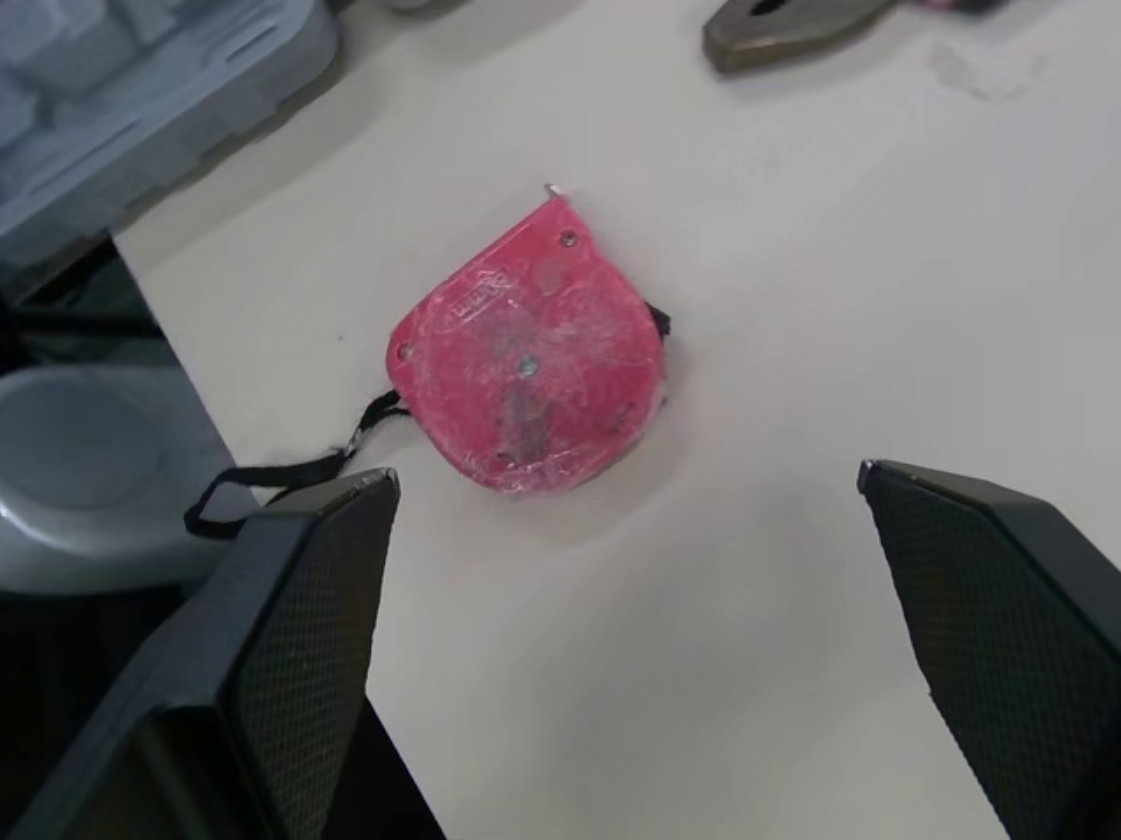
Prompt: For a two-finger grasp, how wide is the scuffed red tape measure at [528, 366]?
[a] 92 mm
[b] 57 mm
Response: [b]

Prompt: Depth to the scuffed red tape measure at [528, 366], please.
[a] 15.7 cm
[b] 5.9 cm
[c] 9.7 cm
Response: [a]

